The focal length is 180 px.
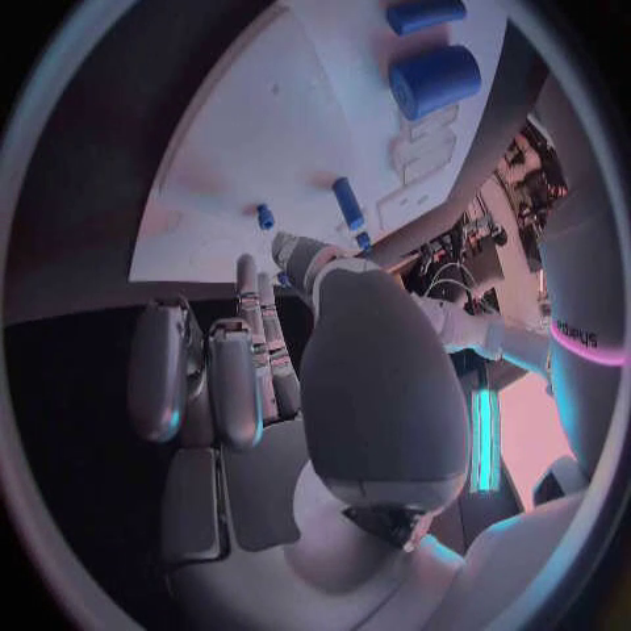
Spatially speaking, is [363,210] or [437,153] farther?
[363,210]

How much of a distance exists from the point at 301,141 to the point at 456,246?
0.89 metres

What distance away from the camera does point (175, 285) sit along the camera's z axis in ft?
0.64

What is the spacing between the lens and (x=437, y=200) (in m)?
0.28

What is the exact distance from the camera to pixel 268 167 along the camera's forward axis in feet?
0.38

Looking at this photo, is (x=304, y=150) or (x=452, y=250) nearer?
(x=304, y=150)

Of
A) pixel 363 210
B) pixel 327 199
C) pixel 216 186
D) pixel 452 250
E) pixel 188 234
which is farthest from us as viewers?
pixel 452 250

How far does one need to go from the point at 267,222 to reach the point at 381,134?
0.12 m

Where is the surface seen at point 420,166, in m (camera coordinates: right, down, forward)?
(0.117, -0.127, 0.143)

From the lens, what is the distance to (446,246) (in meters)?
0.69

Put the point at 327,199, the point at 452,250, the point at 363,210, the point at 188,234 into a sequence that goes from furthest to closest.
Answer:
the point at 452,250, the point at 363,210, the point at 327,199, the point at 188,234

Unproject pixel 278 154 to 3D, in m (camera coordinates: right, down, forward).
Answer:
(-0.024, -0.093, 0.108)

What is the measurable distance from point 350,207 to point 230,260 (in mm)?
154

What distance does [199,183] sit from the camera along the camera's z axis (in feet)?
0.32

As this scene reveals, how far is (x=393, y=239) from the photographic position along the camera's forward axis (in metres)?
0.41

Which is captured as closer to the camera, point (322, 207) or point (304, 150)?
point (304, 150)

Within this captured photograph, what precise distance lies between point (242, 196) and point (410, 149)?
6.14 inches

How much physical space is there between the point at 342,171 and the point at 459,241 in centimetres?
82.1

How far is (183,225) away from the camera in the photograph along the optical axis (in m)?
0.12

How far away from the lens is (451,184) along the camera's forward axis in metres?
0.23

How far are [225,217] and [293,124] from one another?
87 mm

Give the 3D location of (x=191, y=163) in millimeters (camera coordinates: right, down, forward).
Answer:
(-76, -77, 82)

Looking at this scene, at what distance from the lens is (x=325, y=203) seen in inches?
7.26
